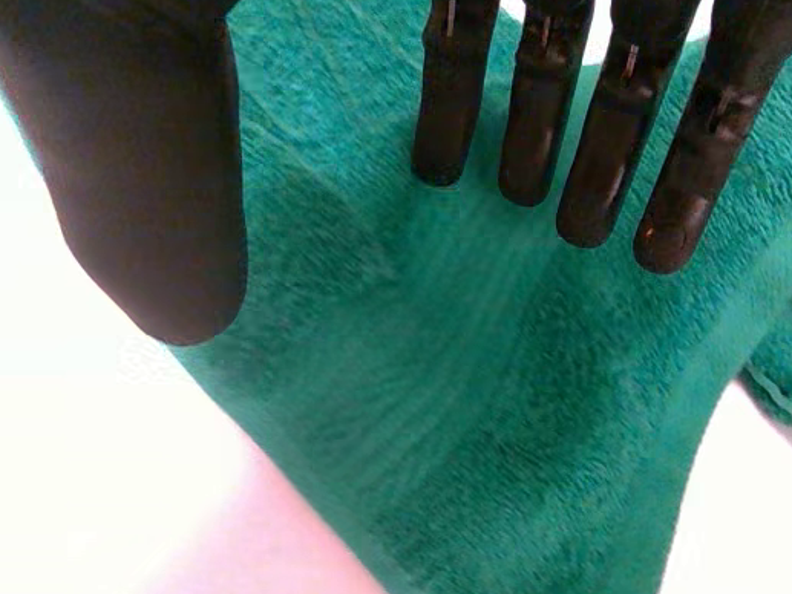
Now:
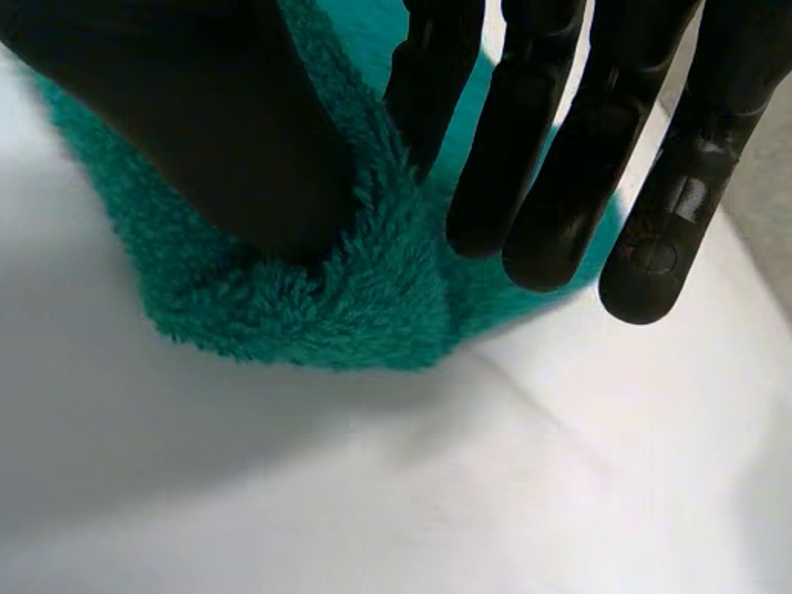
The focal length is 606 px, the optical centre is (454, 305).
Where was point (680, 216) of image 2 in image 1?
moved
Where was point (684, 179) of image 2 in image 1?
moved
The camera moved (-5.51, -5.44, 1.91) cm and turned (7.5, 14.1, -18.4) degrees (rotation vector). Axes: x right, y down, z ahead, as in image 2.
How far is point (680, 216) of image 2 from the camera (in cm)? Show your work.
Match in image 1: it moved, so can't triangulate
Estimated depth ≈ 11.3 cm
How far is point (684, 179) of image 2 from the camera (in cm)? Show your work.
Match in image 1: it moved, so can't triangulate
Estimated depth ≈ 11.4 cm
